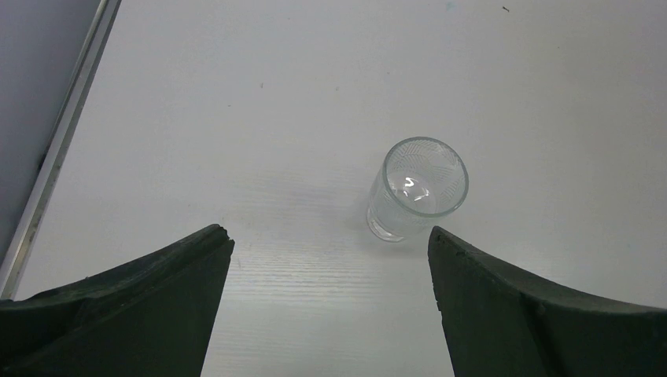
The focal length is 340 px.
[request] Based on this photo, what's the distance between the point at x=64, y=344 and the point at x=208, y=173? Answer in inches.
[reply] About 12.7 in
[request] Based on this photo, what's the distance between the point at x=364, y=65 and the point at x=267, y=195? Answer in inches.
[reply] About 8.3 in
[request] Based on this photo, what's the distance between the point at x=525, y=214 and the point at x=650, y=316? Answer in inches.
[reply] About 15.0 in
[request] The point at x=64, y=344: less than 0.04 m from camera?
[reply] No
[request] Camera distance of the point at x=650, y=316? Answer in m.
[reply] About 0.041 m
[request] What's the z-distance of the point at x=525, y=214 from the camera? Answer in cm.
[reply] About 38.0 cm
